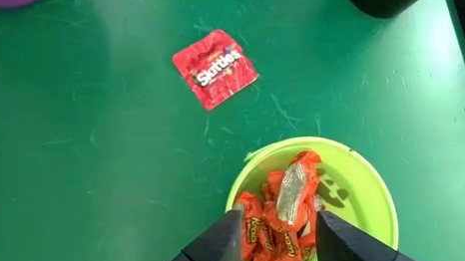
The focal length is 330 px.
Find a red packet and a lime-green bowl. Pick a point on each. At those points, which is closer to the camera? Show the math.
Red packet: pixel (212, 63), depth ~ 37.7 cm
Lime-green bowl: pixel (358, 199), depth ~ 31.0 cm
Compare the depths: 31.0 < 37.7
Answer: lime-green bowl
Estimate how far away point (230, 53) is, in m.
0.381
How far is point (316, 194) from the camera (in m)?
0.355
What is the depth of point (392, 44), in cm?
45.5
